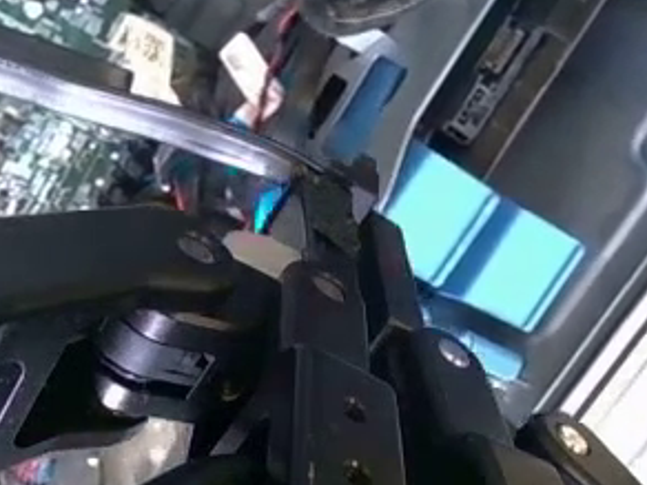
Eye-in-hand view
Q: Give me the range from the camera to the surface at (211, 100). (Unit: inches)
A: Roughly 11.2 inches
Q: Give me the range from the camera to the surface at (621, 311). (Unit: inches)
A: Roughly 8.5 inches
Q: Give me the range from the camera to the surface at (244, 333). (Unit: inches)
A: Roughly 4.3 inches
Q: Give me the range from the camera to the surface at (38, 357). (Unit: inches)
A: Roughly 3.7 inches
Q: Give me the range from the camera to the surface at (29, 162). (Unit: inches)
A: Roughly 11.8 inches
